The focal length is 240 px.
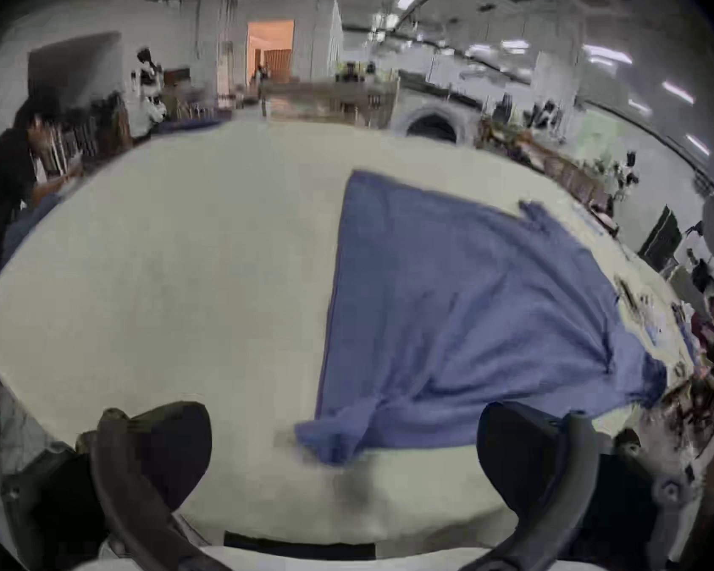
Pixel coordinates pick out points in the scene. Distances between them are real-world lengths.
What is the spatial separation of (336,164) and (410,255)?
1.016 feet

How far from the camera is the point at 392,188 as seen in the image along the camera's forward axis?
434 millimetres

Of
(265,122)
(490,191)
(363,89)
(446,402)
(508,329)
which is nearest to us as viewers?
(446,402)

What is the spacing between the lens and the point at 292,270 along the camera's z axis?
10.29 inches

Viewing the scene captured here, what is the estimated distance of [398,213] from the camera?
384 mm

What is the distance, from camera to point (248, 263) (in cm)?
25.5

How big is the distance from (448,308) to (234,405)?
0.239 m

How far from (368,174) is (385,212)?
0.444 ft

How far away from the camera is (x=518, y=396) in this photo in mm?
215

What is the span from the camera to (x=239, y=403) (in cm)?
15.9

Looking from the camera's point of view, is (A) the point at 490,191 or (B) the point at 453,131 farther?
(B) the point at 453,131

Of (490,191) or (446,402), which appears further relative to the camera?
(490,191)

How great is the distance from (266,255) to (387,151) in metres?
0.548

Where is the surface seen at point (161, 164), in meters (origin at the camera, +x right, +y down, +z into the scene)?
(-0.482, -0.308, 0.419)

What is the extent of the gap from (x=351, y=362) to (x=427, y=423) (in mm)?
91

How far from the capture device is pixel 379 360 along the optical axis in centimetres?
21.5

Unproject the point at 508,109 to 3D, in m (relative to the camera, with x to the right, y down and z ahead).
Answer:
(1.396, -1.569, 1.509)

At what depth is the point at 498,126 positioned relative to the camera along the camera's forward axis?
125.2 centimetres

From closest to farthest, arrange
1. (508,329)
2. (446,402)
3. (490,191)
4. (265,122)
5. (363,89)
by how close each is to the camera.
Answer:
1. (446,402)
2. (508,329)
3. (490,191)
4. (265,122)
5. (363,89)

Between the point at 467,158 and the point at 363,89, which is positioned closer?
the point at 467,158

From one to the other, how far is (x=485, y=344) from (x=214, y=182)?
0.498m

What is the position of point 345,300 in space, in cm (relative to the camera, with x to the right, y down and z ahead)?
(-1.2, 1.5, 25.1)

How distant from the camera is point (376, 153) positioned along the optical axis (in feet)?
1.961
